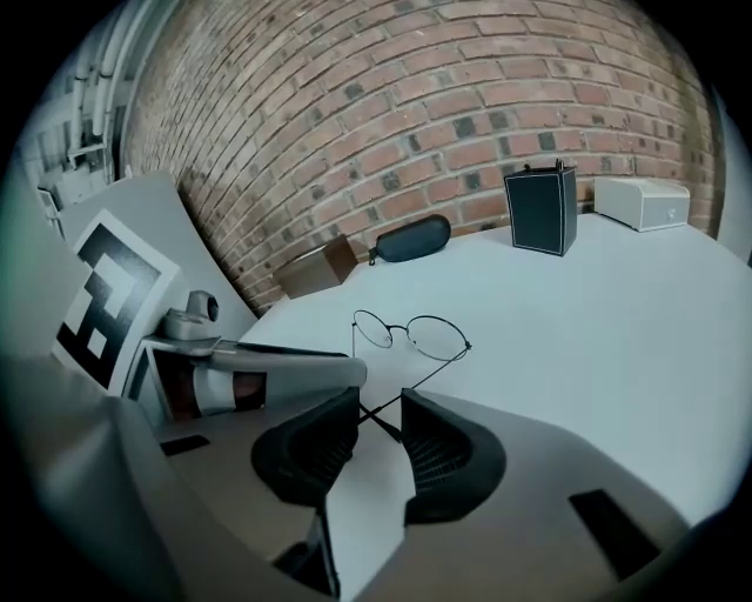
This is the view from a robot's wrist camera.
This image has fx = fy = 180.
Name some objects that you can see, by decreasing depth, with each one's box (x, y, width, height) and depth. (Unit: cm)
1. brown box: [274, 235, 83, 64]; 39.5 cm
2. black eyeglasses case: [369, 214, 82, 52]; 32.6 cm

